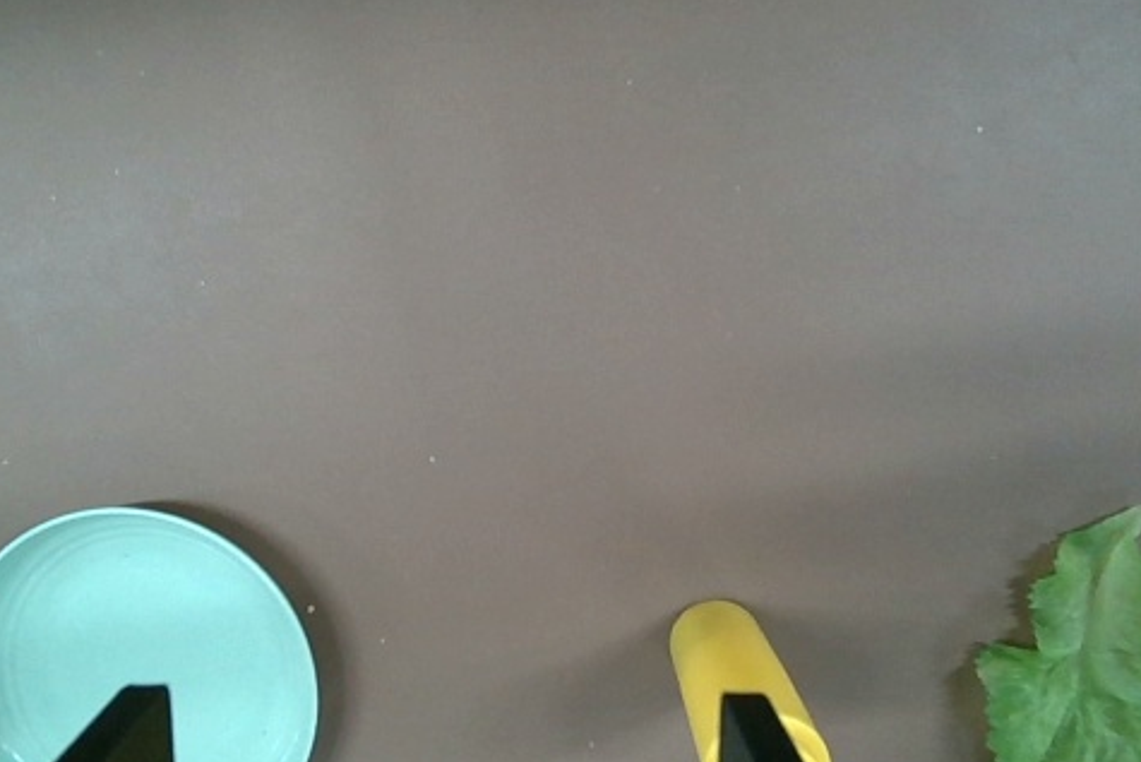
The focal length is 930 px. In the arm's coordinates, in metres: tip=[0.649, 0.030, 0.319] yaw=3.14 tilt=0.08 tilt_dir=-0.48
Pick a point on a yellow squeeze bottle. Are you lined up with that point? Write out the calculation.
Yellow squeeze bottle: at (719, 647)
Spot straight below the gripper: (533, 441)
Error right in the image ~ 0.087 m
Error up in the image ~ -0.088 m
Image right, in the arm's axes = (cos(yaw), sin(yaw)) = (cos(3.14), sin(3.14)) = (-1.000, 0.002)
Image up, in the arm's axes = (-sin(yaw), cos(yaw)) = (-0.002, -1.000)
Move = error right * image right + error up * image up = 0.087 * (-1.000, 0.002) + (-0.088) * (-0.002, -1.000) = (-0.087, 0.088) m
Target = tip + move = (0.649, 0.030) + (-0.087, 0.088) = (0.562, 0.118) m
Distance to move = sqrt((-0.087)**2 + 0.088**2) = 0.124 m
Lined up (within 0.02 m)? 0.124 >= 0.02, so no
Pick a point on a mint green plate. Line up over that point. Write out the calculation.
Mint green plate: at (116, 597)
Spot straight below the gripper: (533, 441)
Error right in the image ~ -0.225 m
Error up in the image ~ -0.083 m
Image right, in the arm's axes = (cos(yaw), sin(yaw)) = (cos(3.14), sin(3.14)) = (-1.000, 0.002)
Image up, in the arm's axes = (-sin(yaw), cos(yaw)) = (-0.002, -1.000)
Move = error right * image right + error up * image up = -0.225 * (-1.000, 0.002) + (-0.083) * (-0.002, -1.000) = (0.225, 0.083) m
Target = tip + move = (0.649, 0.030) + (0.225, 0.083) = (0.874, 0.113) m
Distance to move = sqrt(0.225**2 + 0.083**2) = 0.240 m
Lined up before moving (within 0.02 m)? 0.240 >= 0.02, so no
